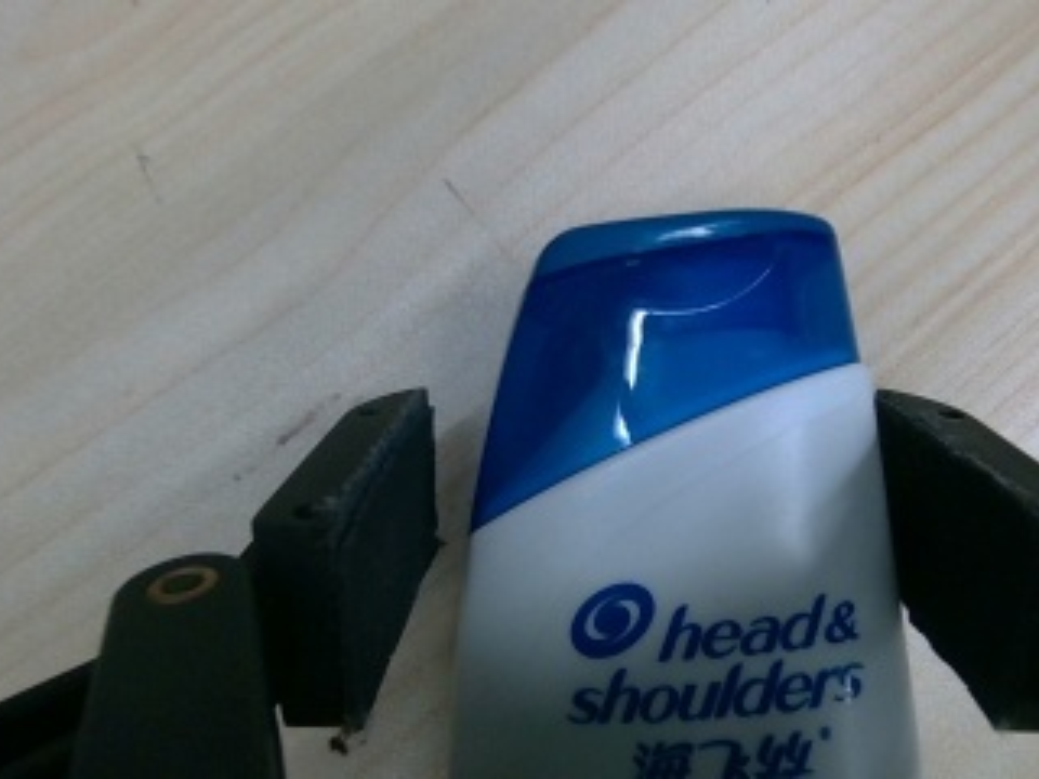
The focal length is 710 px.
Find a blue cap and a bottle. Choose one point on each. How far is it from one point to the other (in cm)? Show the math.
Blue cap: at (680, 332), depth ≈ 8.3 cm
Bottle: at (696, 618), depth ≈ 7.7 cm
Difference across the image ≈ 3.2 cm
Depth difference = 8.3 - 7.7 = 0.6 cm
Distance = √(difference across the image² + depth difference²) = √(3.2² + 0.6²) = 3.3 cm
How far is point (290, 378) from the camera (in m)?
0.11
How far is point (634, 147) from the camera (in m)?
0.12
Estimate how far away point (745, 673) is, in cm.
7.6
